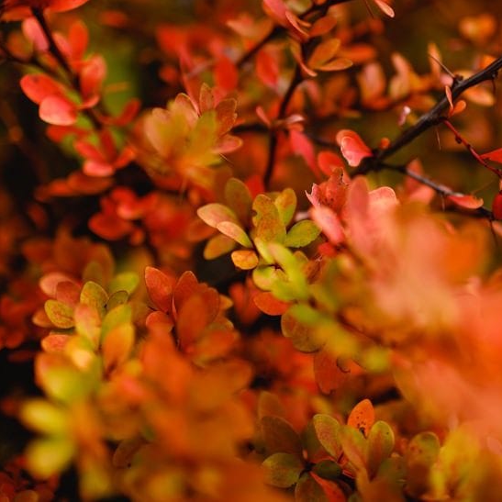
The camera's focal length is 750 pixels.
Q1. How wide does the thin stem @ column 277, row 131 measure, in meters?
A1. 0.003 meters

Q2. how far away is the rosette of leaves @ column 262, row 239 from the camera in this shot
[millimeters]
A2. 218 millimeters

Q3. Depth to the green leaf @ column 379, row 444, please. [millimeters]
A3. 205 millimeters

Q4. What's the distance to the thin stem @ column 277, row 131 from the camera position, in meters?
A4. 0.282 meters

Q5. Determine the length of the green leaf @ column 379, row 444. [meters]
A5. 0.015 meters

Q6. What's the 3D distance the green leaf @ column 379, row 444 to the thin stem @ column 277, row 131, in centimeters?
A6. 12.5 centimeters

